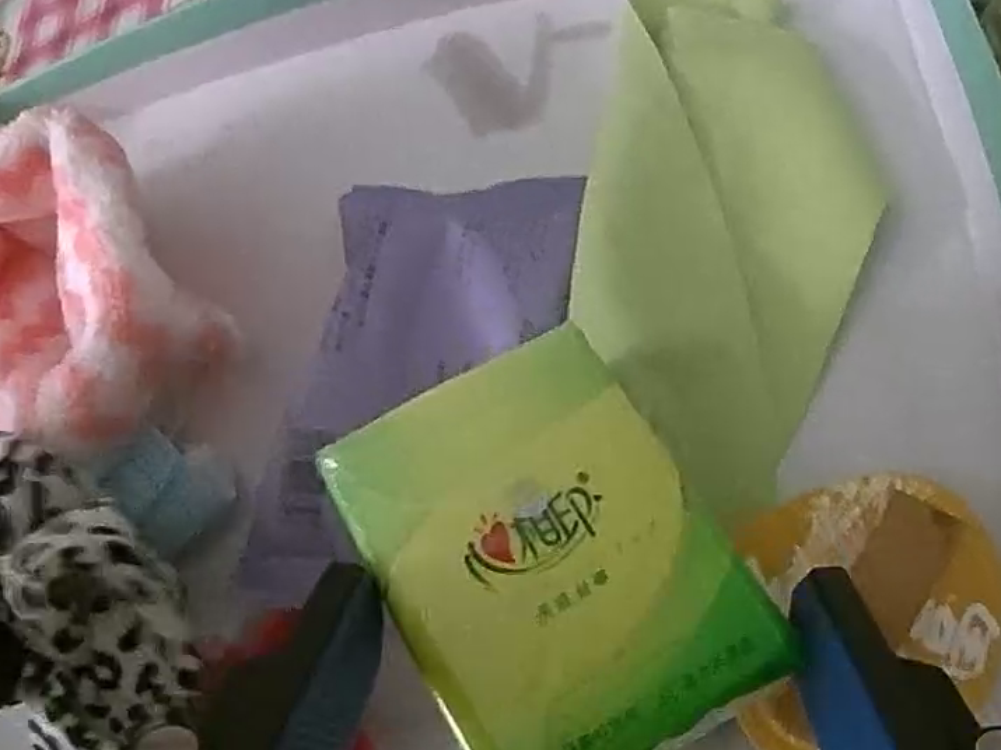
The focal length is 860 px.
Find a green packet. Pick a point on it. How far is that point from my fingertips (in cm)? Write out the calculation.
Where the fingertips would meet: pixel (582, 591), depth ≈ 12.9 cm
Green packet: pixel (571, 614), depth ≈ 10.8 cm
Forward = object depth - fingertip depth = 10.8 - 12.9 = -2.1 cm
Right of the fingertips ≈ -0.2 cm
Down from the fingertips ≈ -0.3 cm
Distance = √(forward² + right² + down²) = √((-2.1)² + (-0.2)² + (-0.3)²) = 2.1 cm
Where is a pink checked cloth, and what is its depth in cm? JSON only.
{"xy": [18, 298], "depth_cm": 19.1}
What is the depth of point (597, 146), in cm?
17.8
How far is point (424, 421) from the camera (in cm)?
12.4
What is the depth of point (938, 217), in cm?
16.7
